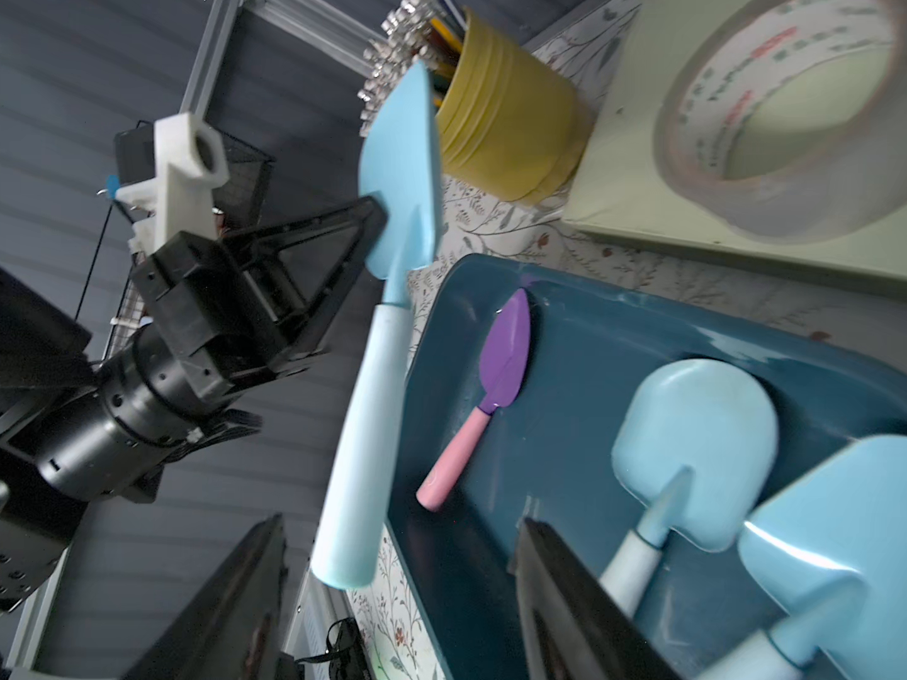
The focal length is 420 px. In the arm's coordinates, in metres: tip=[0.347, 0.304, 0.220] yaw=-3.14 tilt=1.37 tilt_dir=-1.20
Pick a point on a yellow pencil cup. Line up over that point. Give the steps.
Yellow pencil cup: pixel (513, 117)
Where the gripper would land: (829, 609)
Gap right in the picture ≈ -0.012 m
Gap up in the picture ≈ 0.286 m
Picture right, in the arm's axes = (cos(yaw), sin(yaw)) = (cos(-3.14), sin(-3.14)) = (-1.000, -0.002)
Picture up, in the arm's axes = (-sin(yaw), cos(yaw)) = (0.002, -1.000)
Move = gap right × picture right + gap up × picture up = -0.012 × (-1.000, -0.002) + 0.286 × (0.002, -1.000) = (0.013, -0.286) m
New position = tip + move = (0.347, 0.304) + (0.013, -0.286) = (0.360, 0.018) m
Length of the move = √(0.013² + (-0.286)²) = 0.286 m
Already lined up (within 0.02 m)? 0.286 ≥ 0.02, so no
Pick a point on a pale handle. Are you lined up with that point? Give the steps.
Pale handle: pixel (438, 485)
Where the gripper would land: (829, 609)
Gap right in the picture ≈ -0.247 m
Gap up in the picture ≈ 0.109 m
Picture right, in the arm's axes = (cos(yaw), sin(yaw)) = (cos(-3.14), sin(-3.14)) = (-1.000, -0.002)
Picture up, in the arm's axes = (-sin(yaw), cos(yaw)) = (0.002, -1.000)
Move = gap right × picture right + gap up × picture up = -0.247 × (-1.000, -0.002) + 0.109 × (0.002, -1.000) = (0.247, -0.109) m
New position = tip + move = (0.347, 0.304) + (0.247, -0.109) = (0.594, 0.195) m
Length of the move = √(0.247² + (-0.109)²) = 0.270 m
Lined up (within 0.02 m)? 0.270 ≥ 0.02, so no
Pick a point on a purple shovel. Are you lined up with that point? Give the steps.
Purple shovel: pixel (505, 348)
Where the gripper would land: (829, 609)
Gap right in the picture ≈ -0.147 m
Gap up in the picture ≈ 0.198 m
Picture right, in the arm's axes = (cos(yaw), sin(yaw)) = (cos(-3.14), sin(-3.14)) = (-1.000, -0.002)
Picture up, in the arm's axes = (-sin(yaw), cos(yaw)) = (0.002, -1.000)
Move = gap right × picture right + gap up × picture up = -0.147 × (-1.000, -0.002) + 0.198 × (0.002, -1.000) = (0.147, -0.198) m
New position = tip + move = (0.347, 0.304) + (0.147, -0.198) = (0.494, 0.106) m
Length of the move = √(0.147² + (-0.198)²) = 0.247 m
Lined up (within 0.02 m)? 0.247 ≥ 0.02, so no
